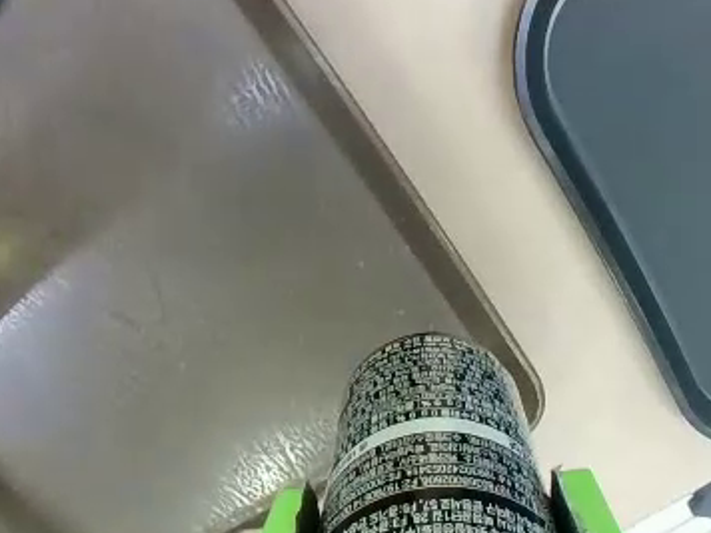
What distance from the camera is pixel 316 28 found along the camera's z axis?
10.55 inches

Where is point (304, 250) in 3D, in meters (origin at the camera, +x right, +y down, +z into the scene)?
(-0.021, -0.007, 0.299)

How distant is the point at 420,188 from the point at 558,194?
0.06 metres

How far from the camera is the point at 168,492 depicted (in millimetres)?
348

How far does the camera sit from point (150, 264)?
0.30 metres

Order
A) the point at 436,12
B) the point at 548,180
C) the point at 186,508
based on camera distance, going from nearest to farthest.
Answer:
the point at 436,12 < the point at 548,180 < the point at 186,508

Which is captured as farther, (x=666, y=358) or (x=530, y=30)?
(x=666, y=358)

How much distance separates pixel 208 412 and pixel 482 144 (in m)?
0.17

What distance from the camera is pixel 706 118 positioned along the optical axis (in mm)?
276

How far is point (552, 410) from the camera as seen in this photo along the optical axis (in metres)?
0.33

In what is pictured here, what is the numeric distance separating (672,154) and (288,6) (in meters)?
0.17

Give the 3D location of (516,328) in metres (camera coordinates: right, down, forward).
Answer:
(0.071, 0.027, 0.315)

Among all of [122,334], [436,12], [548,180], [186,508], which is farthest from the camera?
[186,508]

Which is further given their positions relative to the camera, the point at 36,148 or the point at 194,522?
the point at 194,522

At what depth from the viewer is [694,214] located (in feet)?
0.96

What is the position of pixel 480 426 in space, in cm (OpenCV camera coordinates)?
(2.5, 3.3, 14.4)

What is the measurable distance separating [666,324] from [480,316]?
89mm

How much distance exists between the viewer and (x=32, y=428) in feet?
1.10

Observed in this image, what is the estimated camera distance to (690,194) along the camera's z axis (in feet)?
0.95

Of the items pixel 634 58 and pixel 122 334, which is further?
pixel 122 334

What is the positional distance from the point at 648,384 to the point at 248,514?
209mm

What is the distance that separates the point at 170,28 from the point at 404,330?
158mm

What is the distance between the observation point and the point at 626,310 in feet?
1.02
